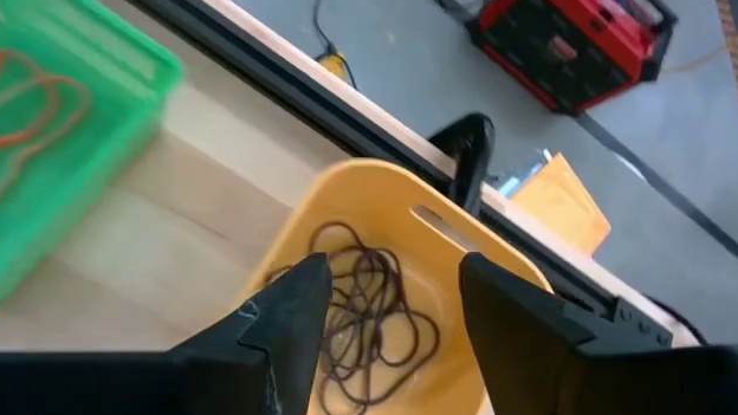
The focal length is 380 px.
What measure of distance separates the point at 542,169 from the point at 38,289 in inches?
43.79

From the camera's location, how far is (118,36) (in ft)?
0.57

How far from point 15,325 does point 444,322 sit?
228 mm

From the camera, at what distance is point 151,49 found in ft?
0.56

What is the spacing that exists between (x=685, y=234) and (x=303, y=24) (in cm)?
174.7

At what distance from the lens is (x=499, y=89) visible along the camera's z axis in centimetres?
140.6

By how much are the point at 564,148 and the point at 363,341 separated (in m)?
1.48

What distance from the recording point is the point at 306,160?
245mm

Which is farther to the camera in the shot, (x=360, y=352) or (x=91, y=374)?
(x=360, y=352)

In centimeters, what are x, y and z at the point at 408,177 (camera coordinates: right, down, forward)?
(1.8, -1.4, 17.8)

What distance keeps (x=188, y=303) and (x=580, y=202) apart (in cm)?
113.7

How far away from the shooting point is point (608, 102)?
1.61m

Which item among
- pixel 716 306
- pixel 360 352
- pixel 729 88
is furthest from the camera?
pixel 729 88

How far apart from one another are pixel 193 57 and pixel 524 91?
56.66 inches

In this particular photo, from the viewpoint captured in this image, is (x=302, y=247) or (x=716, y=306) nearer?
(x=302, y=247)

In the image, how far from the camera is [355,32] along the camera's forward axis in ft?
4.07

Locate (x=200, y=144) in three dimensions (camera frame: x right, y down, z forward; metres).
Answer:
(-0.099, -0.037, 0.225)

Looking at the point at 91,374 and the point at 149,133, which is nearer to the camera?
the point at 91,374

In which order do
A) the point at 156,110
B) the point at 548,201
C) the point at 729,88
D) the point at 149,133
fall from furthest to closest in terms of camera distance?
the point at 729,88 > the point at 548,201 > the point at 149,133 > the point at 156,110

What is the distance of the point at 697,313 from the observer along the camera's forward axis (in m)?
1.57

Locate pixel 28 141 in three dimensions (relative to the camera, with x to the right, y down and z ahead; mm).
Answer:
(-172, -33, 190)

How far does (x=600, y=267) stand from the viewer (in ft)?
0.98

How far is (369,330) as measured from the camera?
235 millimetres
